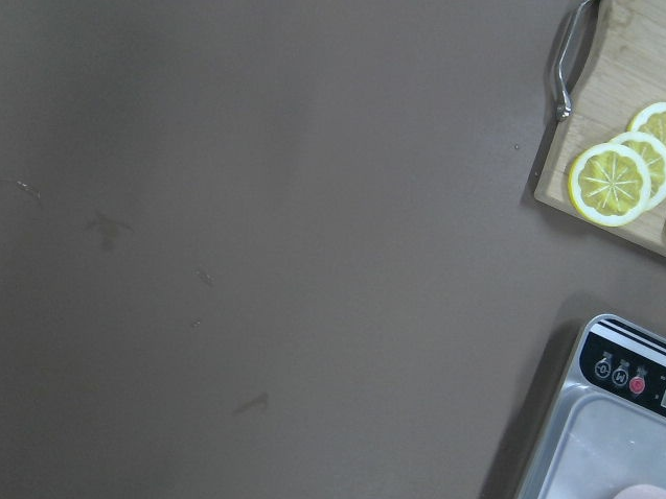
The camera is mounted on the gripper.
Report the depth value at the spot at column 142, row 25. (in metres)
The spot at column 142, row 25 sits 0.320 metres from the camera.

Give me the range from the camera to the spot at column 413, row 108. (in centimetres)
From the lens, the spot at column 413, row 108 is about 34.3 centimetres away.

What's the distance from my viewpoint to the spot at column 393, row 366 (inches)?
The spot at column 393, row 366 lies at roughly 13.2 inches from the camera.

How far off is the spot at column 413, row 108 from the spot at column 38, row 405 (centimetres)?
distance from the spot at column 38, row 405 to the spot at column 413, row 108 is roughly 31.6 centimetres

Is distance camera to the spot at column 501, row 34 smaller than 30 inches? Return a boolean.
True

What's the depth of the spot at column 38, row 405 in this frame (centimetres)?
Relative to the camera, the spot at column 38, row 405 sits at a depth of 30.5 centimetres.

